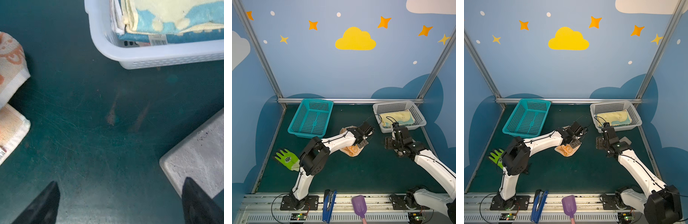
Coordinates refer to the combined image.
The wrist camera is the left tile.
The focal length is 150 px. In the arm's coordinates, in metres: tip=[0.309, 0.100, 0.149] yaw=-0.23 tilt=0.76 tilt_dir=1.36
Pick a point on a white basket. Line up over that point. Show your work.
White basket: at (202, 52)
Where the gripper would land: (114, 166)
Offset right in the image ≈ 0.100 m
Offset up in the image ≈ 0.121 m
Image right, in the arm's axes = (cos(yaw), sin(yaw)) = (cos(-0.23), sin(-0.23)) = (0.974, -0.228)
Image up, in the arm's axes = (-sin(yaw), cos(yaw)) = (0.228, 0.974)
Move = offset right * image right + offset up * image up = 0.100 * (0.974, -0.228) + 0.121 * (0.228, 0.974) = (0.125, 0.095) m
Target = tip + move = (0.309, 0.100) + (0.125, 0.095) = (0.434, 0.195) m
Distance to move = sqrt(0.125^2 + 0.095^2) = 0.157 m
Lined up to begin with (within 0.02 m)? 0.157 >= 0.02, so no
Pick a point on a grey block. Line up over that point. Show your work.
Grey block: at (220, 145)
Where the gripper would land: (114, 166)
Offset right in the image ≈ 0.140 m
Offset up in the image ≈ 0.027 m
Image right, in the arm's axes = (cos(yaw), sin(yaw)) = (cos(-0.23), sin(-0.23)) = (0.974, -0.228)
Image up, in the arm's axes = (-sin(yaw), cos(yaw)) = (0.228, 0.974)
Move = offset right * image right + offset up * image up = 0.140 * (0.974, -0.228) + 0.027 * (0.228, 0.974) = (0.143, -0.006) m
Target = tip + move = (0.309, 0.100) + (0.143, -0.006) = (0.452, 0.094) m
Distance to move = sqrt(0.143^2 + (-0.006)^2) = 0.143 m
Lined up to begin with (within 0.02 m)? 0.143 >= 0.02, so no
